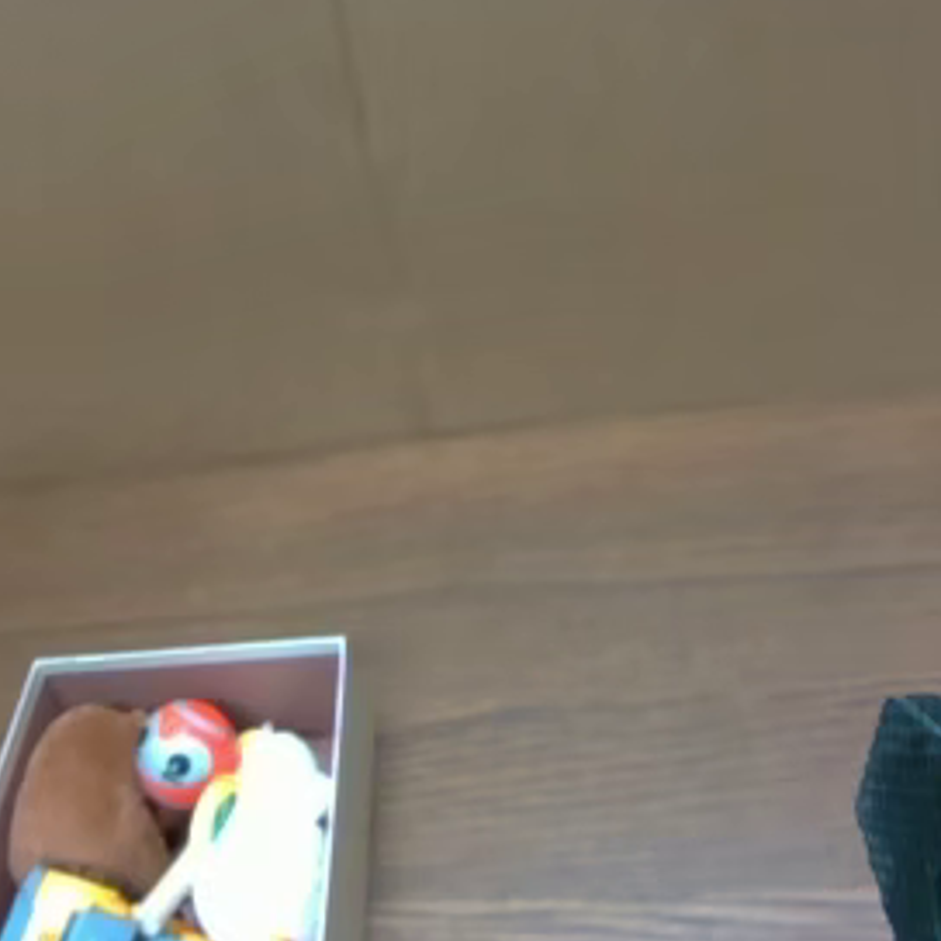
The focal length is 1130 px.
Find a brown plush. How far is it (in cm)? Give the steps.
Pixel: (84, 821)
Endpoints: (20, 787), (151, 807)
Size in the image = √((151 - 20)² + (807 - 787)²) = 133 px
Physical size ≈ 7.1 cm
Depth = focal length × physical size / size in the image = 1130 × 7.1 / 133 = 60.3 cm
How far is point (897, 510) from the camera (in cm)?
73.0
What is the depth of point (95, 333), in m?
0.86
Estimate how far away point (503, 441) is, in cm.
87.0
